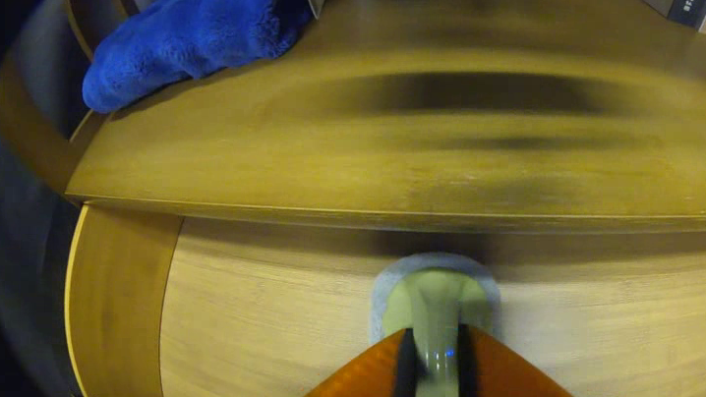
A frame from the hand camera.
What's the straight distance from point (x=170, y=210) over to point (x=287, y=375)? (Unit: centimeters) Return JSON. -> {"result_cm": 13.4}
Taking depth into account, what's the distance between point (x=379, y=134) and the blue towel at (x=212, y=23)? (Unit: centimeters) Return JSON. -> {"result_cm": 9.6}
